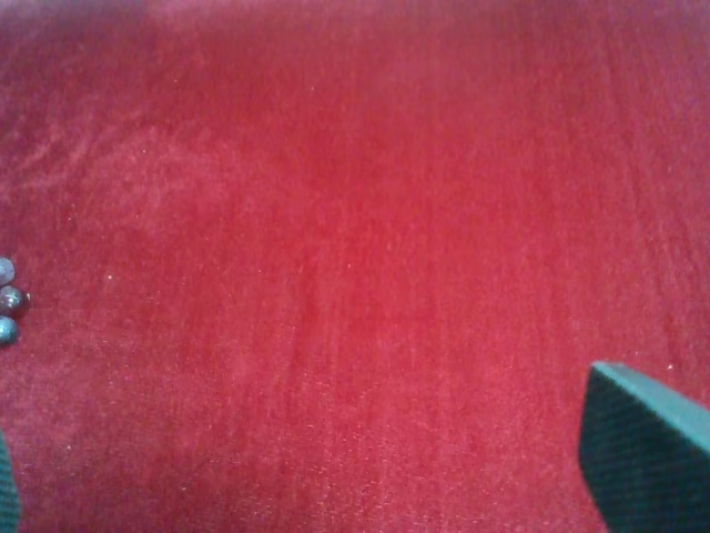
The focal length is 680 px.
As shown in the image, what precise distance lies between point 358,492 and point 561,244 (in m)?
0.198

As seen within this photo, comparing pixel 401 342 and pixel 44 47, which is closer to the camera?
pixel 401 342

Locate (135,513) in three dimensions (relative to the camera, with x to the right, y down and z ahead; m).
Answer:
(-0.115, 0.119, 0.350)

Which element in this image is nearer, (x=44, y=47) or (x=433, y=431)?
(x=433, y=431)

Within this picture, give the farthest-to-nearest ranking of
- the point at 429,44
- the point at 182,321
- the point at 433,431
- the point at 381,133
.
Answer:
the point at 429,44
the point at 381,133
the point at 182,321
the point at 433,431

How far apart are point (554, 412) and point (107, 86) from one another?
1.340 ft

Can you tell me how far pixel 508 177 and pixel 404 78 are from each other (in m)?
0.123

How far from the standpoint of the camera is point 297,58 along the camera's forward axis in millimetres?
541

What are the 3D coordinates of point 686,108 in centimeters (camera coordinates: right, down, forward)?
(23.1, -12.2, 48.8)

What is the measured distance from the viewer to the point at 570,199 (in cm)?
44.8

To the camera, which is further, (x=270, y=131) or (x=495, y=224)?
(x=270, y=131)

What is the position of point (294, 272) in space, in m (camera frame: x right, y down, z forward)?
(-0.042, -0.004, 0.426)

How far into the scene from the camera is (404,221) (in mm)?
444

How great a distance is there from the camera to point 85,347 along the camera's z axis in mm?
404

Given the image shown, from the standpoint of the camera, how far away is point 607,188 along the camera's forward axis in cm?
45.2

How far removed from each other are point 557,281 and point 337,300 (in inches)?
5.26

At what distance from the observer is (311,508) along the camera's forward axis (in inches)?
13.67

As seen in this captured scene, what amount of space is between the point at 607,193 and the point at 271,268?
0.224 m

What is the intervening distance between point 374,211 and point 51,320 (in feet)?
0.692

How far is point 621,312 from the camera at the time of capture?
0.399 m

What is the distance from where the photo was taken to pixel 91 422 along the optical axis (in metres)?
0.378

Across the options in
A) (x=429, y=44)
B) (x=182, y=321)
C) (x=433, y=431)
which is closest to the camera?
(x=433, y=431)

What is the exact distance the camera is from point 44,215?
1.515 ft
